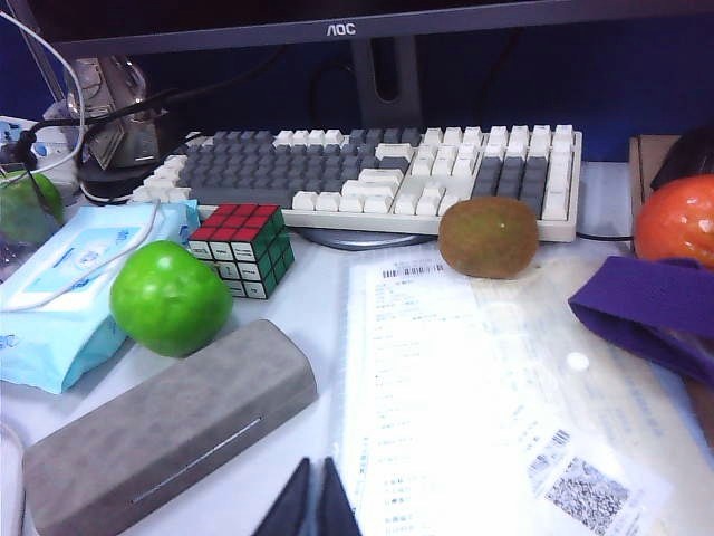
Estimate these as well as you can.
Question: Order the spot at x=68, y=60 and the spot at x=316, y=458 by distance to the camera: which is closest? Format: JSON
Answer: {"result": "spot at x=316, y=458"}

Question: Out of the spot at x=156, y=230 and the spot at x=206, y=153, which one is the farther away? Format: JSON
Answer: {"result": "spot at x=206, y=153"}

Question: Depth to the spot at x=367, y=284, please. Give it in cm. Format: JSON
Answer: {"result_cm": 40.4}

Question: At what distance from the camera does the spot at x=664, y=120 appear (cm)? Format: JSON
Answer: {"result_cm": 47.9}

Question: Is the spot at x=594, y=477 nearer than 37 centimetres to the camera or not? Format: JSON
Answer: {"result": true}

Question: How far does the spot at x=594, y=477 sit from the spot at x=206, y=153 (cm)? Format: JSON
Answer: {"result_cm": 49.1}

